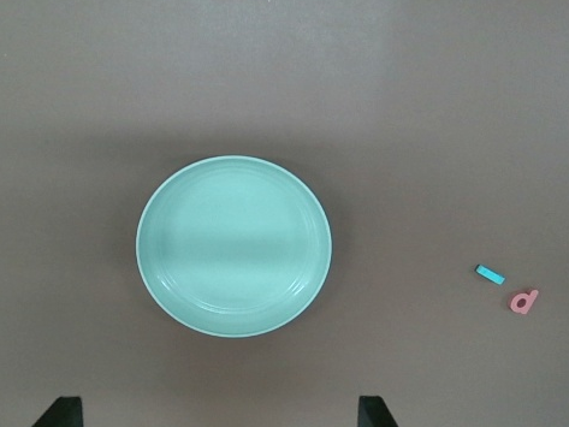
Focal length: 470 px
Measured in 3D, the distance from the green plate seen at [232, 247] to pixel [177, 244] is 5.9cm.
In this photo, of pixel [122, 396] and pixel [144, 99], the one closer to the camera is pixel [144, 99].
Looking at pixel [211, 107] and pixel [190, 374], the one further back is pixel [190, 374].
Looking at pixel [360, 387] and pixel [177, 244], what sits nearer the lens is pixel [177, 244].
